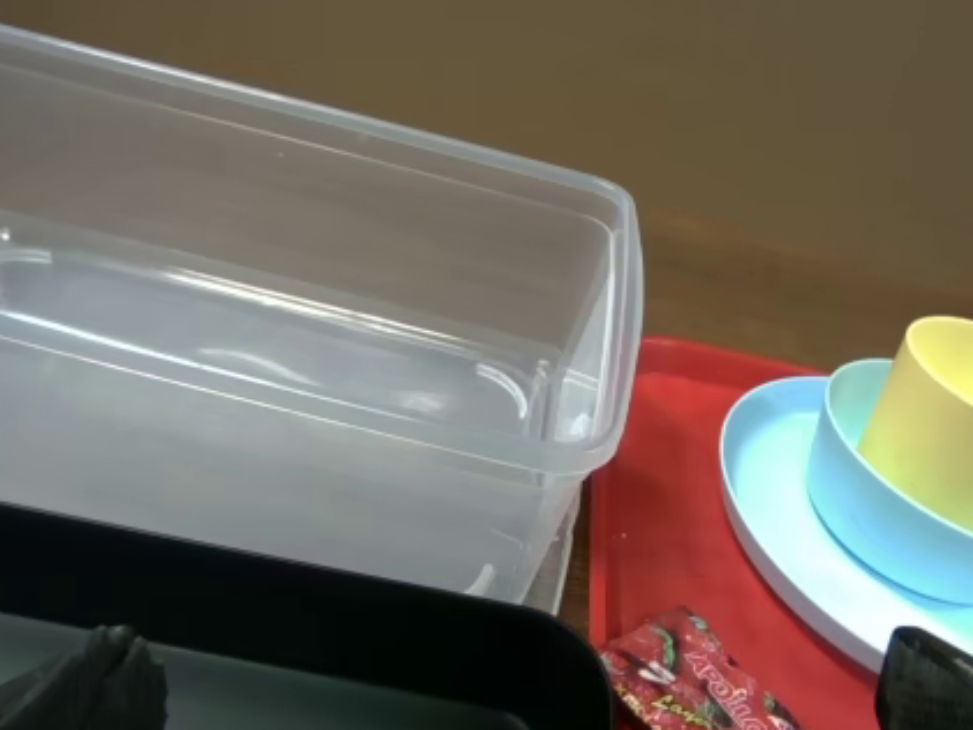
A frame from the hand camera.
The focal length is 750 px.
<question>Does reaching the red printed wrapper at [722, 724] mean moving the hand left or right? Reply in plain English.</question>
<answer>I'd say right.</answer>
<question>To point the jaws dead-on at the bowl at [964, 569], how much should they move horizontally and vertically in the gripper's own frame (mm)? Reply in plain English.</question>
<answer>Go 169 mm right and 110 mm down.</answer>
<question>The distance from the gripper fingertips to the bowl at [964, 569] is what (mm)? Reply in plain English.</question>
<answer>roughly 255 mm</answer>
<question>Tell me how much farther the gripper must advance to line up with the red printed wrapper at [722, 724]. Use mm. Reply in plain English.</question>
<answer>96 mm along the approach axis.</answer>
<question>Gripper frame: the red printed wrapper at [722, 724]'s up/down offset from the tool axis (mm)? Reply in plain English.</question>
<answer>Should be 123 mm down.</answer>
